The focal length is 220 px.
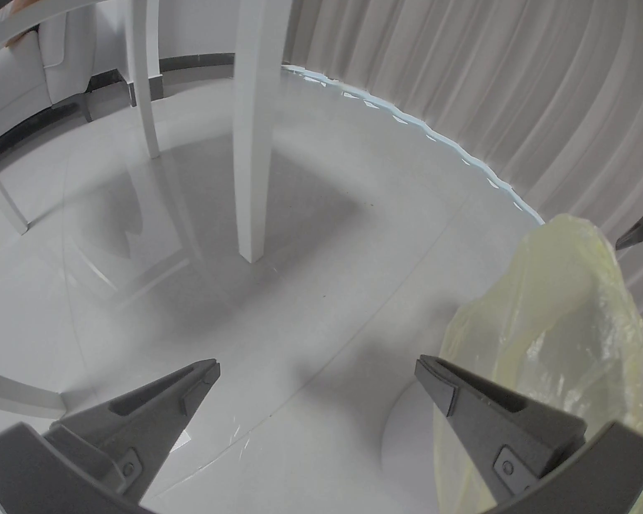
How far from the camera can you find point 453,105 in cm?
87.5

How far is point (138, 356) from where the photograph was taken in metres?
0.182

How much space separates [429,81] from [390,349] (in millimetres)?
1347

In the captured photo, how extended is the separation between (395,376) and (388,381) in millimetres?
13

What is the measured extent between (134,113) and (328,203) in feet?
2.537

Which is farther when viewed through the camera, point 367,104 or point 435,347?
point 367,104

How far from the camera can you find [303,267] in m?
0.314

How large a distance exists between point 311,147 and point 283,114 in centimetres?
26.3

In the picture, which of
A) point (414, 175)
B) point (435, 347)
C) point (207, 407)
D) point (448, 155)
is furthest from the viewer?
point (448, 155)

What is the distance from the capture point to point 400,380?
0.250 m

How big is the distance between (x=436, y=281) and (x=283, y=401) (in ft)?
1.063

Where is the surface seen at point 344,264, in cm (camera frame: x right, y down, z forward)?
(3.7, 1.2, 33.8)

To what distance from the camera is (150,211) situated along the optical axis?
29.8 cm

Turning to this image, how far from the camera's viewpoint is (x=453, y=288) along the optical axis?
14.68 inches

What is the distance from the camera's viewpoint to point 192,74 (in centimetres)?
89.9

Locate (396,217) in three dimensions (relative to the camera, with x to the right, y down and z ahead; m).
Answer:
(0.162, -0.085, 0.450)

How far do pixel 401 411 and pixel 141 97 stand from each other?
0.666 m

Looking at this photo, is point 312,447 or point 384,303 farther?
point 384,303

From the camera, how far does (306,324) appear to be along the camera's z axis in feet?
0.869

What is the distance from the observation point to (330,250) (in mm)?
347

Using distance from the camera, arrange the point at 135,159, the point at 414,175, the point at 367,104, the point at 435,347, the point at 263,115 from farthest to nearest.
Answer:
the point at 367,104, the point at 414,175, the point at 135,159, the point at 435,347, the point at 263,115

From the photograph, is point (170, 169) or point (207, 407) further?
point (170, 169)

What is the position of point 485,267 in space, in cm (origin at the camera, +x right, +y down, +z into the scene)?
(39.3, 2.6, 44.4)
